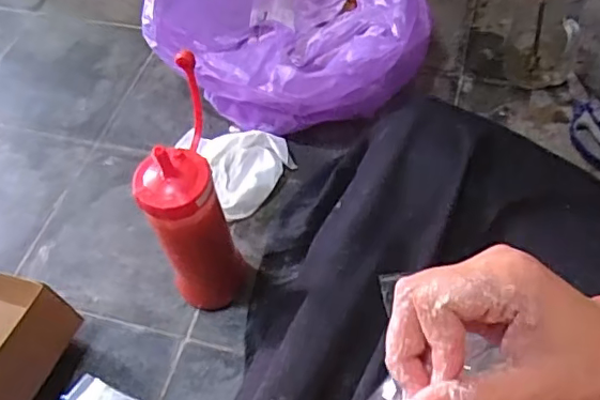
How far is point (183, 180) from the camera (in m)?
0.500
